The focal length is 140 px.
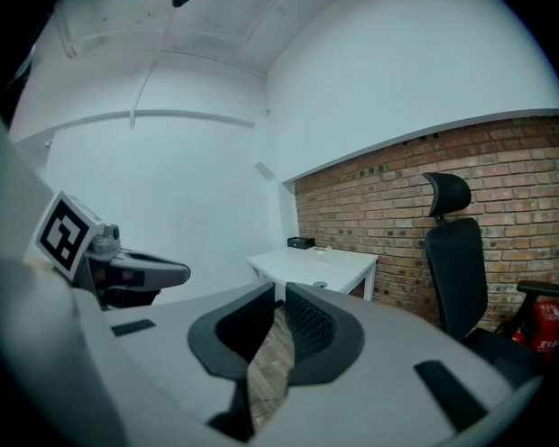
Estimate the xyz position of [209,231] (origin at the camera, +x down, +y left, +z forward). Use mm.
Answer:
(68, 597, 1094)

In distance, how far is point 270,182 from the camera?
1.40 meters

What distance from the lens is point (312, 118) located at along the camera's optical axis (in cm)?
89.3

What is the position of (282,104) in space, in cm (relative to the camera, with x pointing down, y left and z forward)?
(-124.6, -3.0, 114.2)

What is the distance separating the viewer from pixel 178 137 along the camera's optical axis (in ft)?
3.01

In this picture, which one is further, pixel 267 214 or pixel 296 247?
pixel 267 214

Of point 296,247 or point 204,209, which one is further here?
point 296,247

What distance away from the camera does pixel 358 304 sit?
2.68 inches

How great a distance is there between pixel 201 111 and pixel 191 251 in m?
1.30

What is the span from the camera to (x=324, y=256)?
803 mm

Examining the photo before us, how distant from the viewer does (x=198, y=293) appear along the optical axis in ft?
3.40

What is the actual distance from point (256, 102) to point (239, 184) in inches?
41.64

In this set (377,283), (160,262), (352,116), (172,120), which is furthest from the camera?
(172,120)

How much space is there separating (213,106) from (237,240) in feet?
4.43

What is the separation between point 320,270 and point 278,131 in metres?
1.36

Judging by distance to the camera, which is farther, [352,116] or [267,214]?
[267,214]

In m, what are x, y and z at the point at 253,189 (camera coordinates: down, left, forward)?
(-0.336, 0.256, 1.319)

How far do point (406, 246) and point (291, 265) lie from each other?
0.72 m

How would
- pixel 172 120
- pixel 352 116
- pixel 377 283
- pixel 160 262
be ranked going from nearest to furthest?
pixel 160 262 → pixel 352 116 → pixel 377 283 → pixel 172 120

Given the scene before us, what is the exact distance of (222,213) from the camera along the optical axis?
3.783 feet

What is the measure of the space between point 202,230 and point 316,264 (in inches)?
36.84

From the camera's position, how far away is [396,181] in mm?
639

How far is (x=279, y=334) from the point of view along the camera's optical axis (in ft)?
3.48
